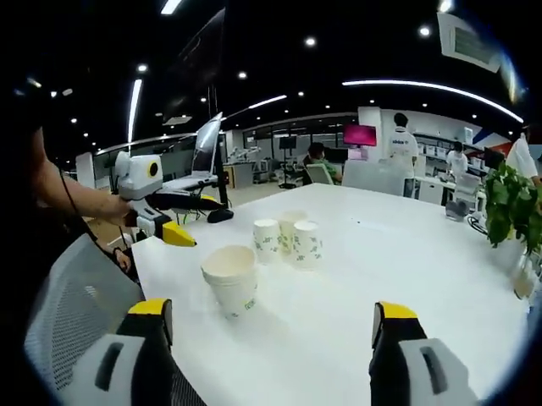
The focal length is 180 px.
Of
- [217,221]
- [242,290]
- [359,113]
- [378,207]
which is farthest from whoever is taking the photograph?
[359,113]

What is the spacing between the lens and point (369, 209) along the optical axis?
0.680 meters

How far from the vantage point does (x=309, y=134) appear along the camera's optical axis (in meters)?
5.154

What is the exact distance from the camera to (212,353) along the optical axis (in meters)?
0.174

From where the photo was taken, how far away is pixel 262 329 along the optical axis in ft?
0.709

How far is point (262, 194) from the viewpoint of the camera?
4306 mm

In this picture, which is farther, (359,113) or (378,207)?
(359,113)

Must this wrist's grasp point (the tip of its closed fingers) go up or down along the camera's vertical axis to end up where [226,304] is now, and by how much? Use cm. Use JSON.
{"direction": "down", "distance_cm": 5.7}

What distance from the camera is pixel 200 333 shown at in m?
0.203

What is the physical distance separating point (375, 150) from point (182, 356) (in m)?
5.481

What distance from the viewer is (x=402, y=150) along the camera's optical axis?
5.581ft

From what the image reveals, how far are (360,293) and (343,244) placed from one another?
18.2cm

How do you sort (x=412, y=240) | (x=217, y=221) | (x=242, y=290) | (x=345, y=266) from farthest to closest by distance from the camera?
(x=217, y=221)
(x=412, y=240)
(x=345, y=266)
(x=242, y=290)

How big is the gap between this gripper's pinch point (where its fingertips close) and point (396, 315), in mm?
82

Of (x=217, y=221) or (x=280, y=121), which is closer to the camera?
(x=217, y=221)

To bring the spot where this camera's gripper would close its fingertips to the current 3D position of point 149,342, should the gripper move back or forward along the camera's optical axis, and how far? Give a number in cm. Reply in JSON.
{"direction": "back", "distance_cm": 7.6}

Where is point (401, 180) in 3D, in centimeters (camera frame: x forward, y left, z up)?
(88.1, -81.3, 24.1)

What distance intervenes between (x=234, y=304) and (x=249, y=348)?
63 mm

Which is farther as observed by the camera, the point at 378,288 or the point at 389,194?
the point at 389,194

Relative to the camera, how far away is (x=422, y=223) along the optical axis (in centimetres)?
49.8

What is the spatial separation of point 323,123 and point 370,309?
5.866 m

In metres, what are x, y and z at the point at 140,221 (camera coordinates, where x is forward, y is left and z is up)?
(0.194, 0.178, -0.003)

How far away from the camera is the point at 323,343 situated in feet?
0.601

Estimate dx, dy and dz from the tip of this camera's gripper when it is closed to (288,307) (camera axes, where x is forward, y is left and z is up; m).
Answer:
(0.126, -0.015, -0.083)

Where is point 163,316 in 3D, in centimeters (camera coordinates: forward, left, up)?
(7.7, 6.1, -5.6)

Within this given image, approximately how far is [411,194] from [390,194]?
1.450 metres

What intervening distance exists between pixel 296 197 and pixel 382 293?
0.702 metres
